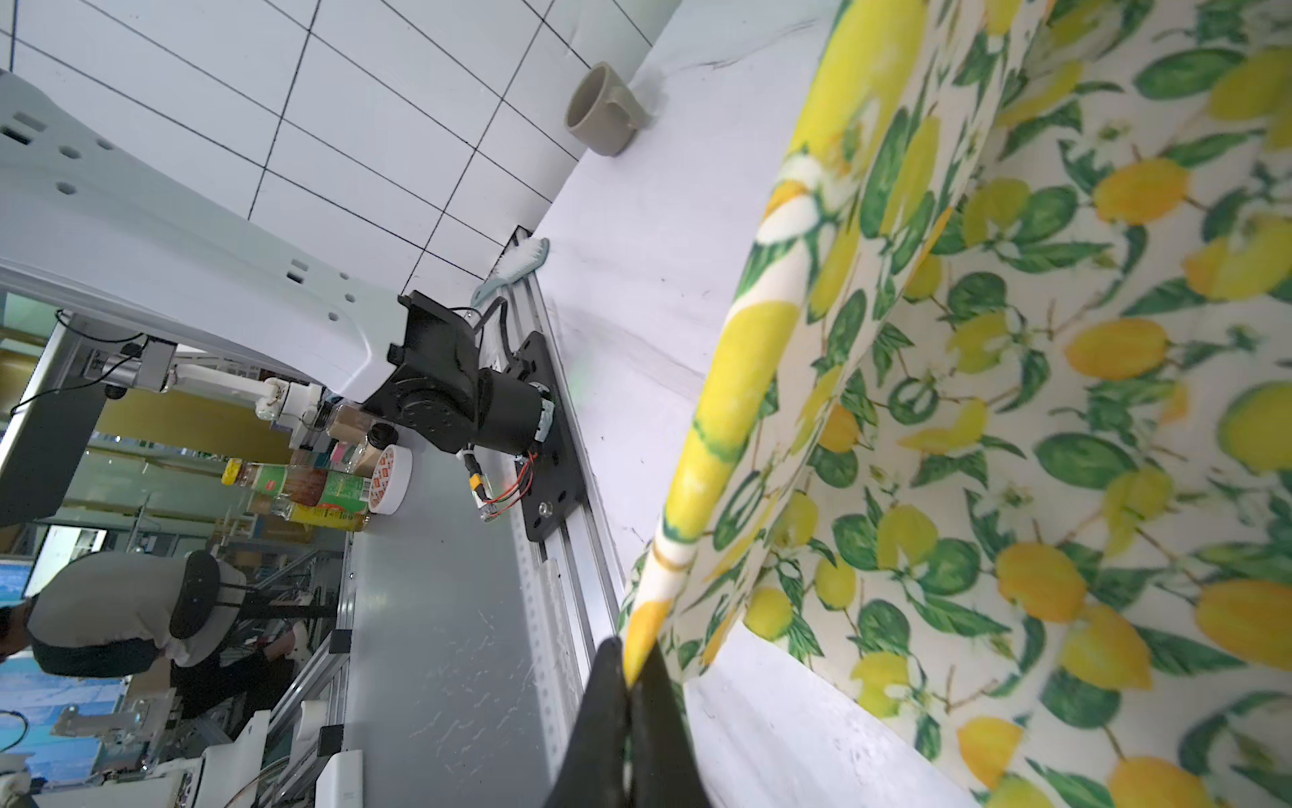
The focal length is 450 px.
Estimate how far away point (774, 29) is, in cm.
34.0
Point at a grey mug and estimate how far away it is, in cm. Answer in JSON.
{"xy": [603, 109], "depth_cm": 41.4}
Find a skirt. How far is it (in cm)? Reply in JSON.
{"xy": [1048, 420], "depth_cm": 16.3}
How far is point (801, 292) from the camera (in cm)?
6.7
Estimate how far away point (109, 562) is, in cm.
168.4
